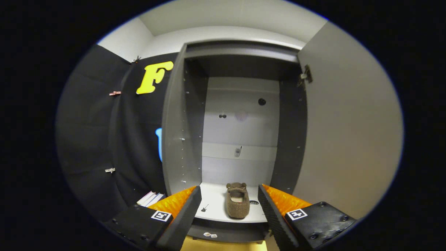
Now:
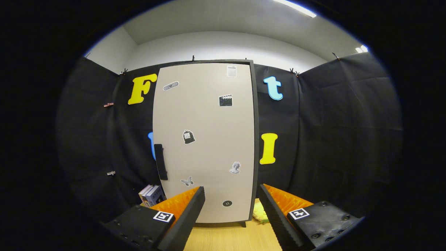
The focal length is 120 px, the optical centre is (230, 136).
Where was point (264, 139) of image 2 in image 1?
hidden
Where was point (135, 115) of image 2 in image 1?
[142, 107]
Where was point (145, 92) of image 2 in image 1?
[157, 81]
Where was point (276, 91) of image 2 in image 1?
hidden
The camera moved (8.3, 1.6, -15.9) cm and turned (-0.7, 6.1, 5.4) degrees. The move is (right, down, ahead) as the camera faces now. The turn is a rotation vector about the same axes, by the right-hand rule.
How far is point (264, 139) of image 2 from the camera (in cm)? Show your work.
Same point in image 1: hidden, so can't triangulate
Depth by eye ≈ 99.5 cm
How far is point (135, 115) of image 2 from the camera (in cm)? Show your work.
Same point in image 1: (142, 107)
Lens distortion: too large to triangulate
Depth by eye ≈ 71.1 cm
